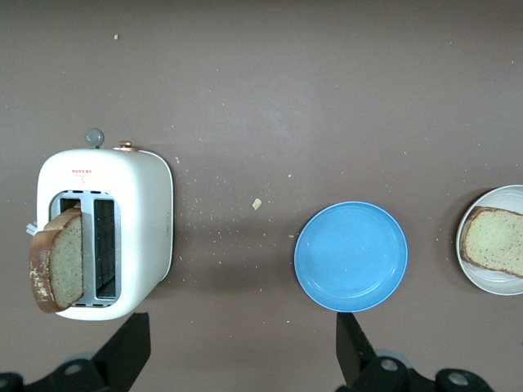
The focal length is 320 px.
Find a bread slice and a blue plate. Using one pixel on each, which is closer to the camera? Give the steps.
Bread slice: at (55, 255), depth ~ 33.6 cm
Blue plate: at (351, 247), depth ~ 56.2 cm
Depths: 33.6 < 56.2
Answer: bread slice
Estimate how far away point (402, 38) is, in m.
0.527
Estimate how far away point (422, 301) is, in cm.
58.2
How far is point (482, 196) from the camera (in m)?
0.561
